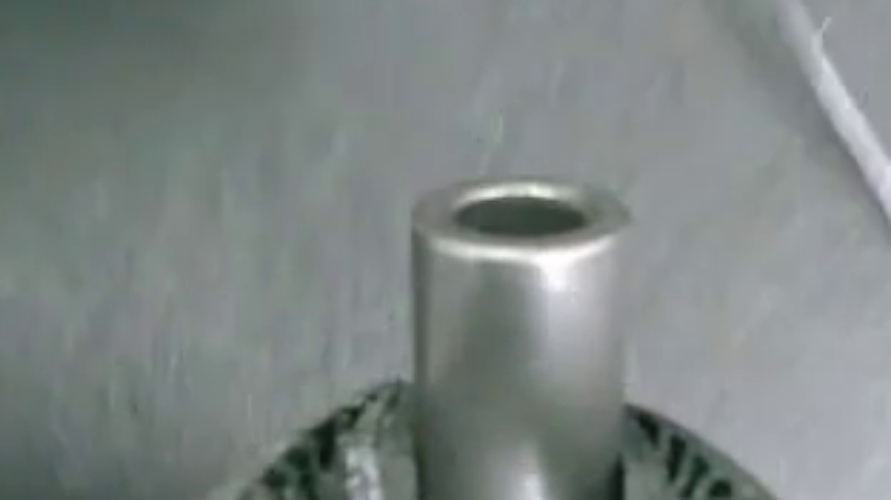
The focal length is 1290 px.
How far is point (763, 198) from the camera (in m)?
0.215
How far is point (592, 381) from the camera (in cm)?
11.5
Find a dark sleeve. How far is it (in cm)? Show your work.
Location: (524, 330)
Edge pixels: (418, 397), (621, 404)
Size in pixels = sqrt((621 - 418)**2 + (404 - 397)**2) = 203 px
Actual size ~ 1.8 cm
Distance = focal length * actual size / size in pixels = 1290 * 1.8 / 203 = 11.4 cm
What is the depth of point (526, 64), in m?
0.211
